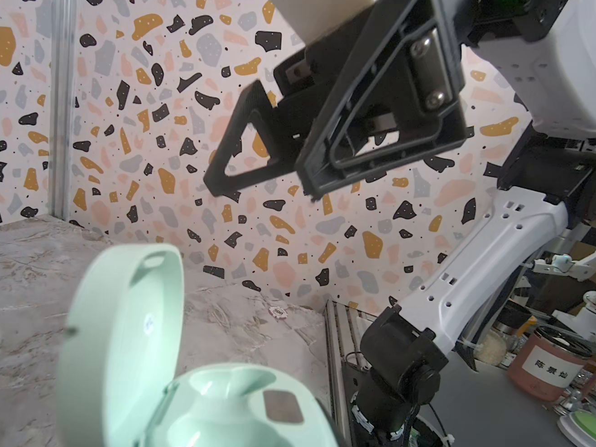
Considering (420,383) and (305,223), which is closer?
(420,383)

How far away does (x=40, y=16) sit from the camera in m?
0.557

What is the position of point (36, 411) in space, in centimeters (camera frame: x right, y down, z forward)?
(-27.3, 18.4, 25.8)

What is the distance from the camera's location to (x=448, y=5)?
0.144 metres

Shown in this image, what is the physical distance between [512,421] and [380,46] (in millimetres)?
660

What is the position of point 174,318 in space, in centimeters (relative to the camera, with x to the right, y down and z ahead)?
(-3.9, 2.8, 8.8)

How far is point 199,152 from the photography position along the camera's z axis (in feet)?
2.268

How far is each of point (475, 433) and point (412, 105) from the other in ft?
1.769

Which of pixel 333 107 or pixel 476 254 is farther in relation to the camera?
pixel 476 254

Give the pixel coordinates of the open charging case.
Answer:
(233, 431)

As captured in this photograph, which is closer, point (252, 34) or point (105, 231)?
point (252, 34)

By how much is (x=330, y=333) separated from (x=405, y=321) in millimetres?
252

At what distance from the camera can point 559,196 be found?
391 millimetres

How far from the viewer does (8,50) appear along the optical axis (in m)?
0.508

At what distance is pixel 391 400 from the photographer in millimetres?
396

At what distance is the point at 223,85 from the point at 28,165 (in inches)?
18.88

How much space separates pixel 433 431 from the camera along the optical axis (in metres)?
0.463

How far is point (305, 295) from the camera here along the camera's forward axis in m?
0.765
